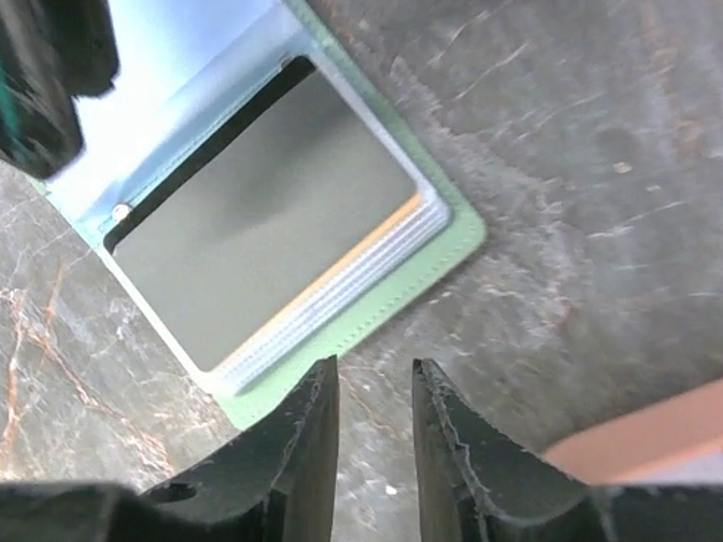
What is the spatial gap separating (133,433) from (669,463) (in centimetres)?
17.0

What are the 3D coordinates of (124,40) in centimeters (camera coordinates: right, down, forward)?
(-7.3, -7.1, 20.0)

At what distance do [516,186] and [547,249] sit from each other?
22mm

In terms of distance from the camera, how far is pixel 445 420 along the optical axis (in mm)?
101

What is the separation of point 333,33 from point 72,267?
116 mm

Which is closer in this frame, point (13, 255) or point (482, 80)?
point (482, 80)

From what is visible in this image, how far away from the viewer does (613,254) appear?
0.651ft

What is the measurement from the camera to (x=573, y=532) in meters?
0.038

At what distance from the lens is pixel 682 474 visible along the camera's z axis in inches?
7.42

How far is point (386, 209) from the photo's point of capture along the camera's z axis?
0.603ft

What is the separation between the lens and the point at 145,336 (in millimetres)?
217

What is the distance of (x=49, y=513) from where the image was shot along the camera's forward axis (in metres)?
0.033

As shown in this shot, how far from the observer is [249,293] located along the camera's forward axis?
19.1 centimetres

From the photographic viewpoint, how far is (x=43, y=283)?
0.219 m

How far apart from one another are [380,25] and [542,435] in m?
0.141

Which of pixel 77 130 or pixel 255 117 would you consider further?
pixel 255 117

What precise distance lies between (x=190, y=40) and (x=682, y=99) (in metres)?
0.151

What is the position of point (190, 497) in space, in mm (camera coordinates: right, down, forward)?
(-19, 26, 71)

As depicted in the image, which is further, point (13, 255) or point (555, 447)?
point (13, 255)

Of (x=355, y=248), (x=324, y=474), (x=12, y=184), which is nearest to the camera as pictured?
(x=324, y=474)

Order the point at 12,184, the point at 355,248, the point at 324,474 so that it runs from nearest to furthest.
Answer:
the point at 324,474, the point at 355,248, the point at 12,184

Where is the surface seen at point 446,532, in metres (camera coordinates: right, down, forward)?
(0.011, 0.033, 0.078)

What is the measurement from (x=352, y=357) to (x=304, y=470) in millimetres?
125
